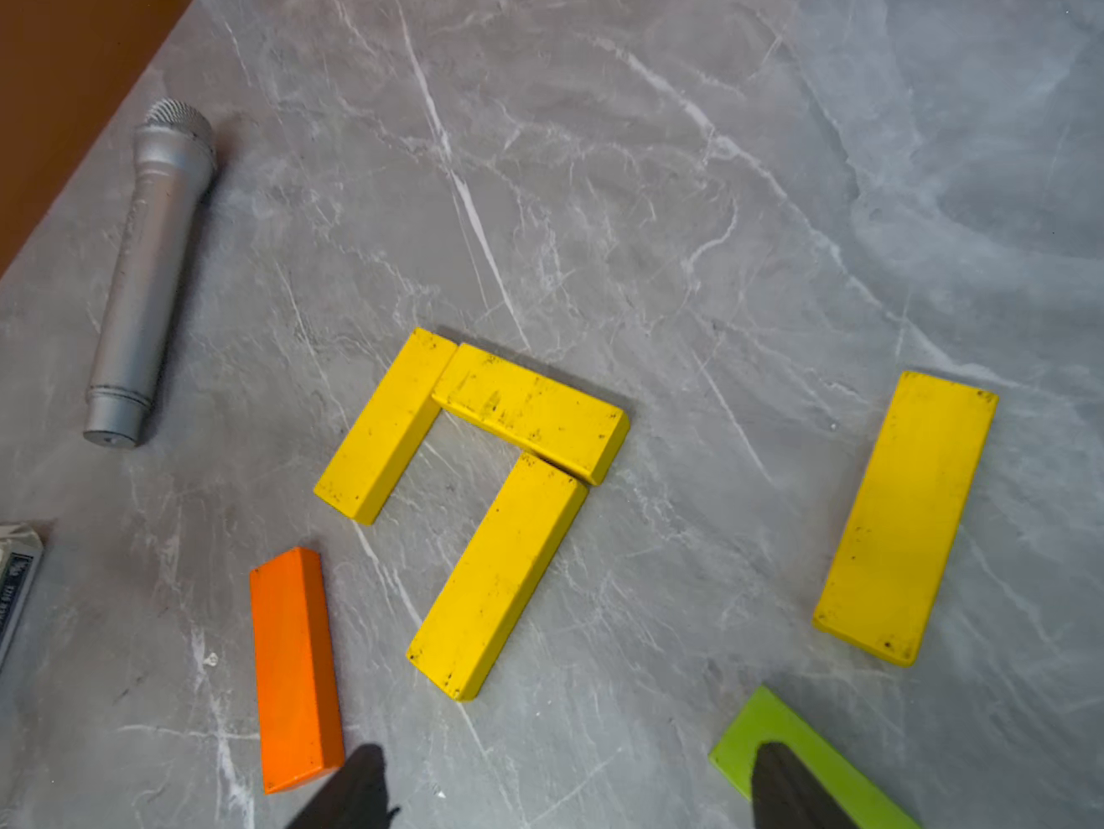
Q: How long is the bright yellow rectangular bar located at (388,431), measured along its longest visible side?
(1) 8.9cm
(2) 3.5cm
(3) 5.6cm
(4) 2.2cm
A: (1)
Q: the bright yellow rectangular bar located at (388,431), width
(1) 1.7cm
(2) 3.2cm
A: (2)
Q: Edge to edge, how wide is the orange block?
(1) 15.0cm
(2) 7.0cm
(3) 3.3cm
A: (3)
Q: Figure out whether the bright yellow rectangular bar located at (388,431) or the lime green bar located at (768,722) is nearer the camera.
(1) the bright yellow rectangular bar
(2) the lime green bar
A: (2)
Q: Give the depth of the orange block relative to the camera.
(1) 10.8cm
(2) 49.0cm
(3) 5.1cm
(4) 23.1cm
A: (4)
